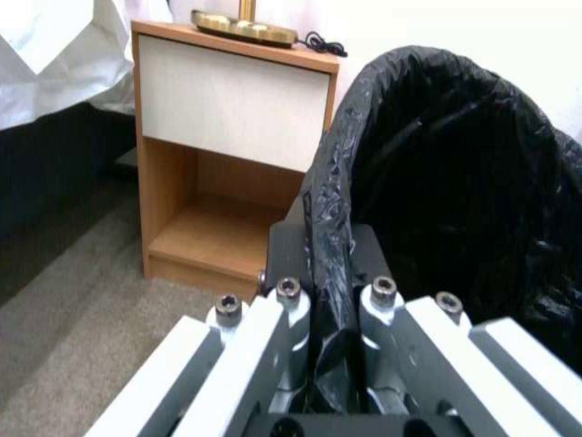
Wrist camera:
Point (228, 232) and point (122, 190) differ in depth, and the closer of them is point (228, 232).
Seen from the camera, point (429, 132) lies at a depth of 18.7 cm.
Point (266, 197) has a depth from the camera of 97.1 cm.
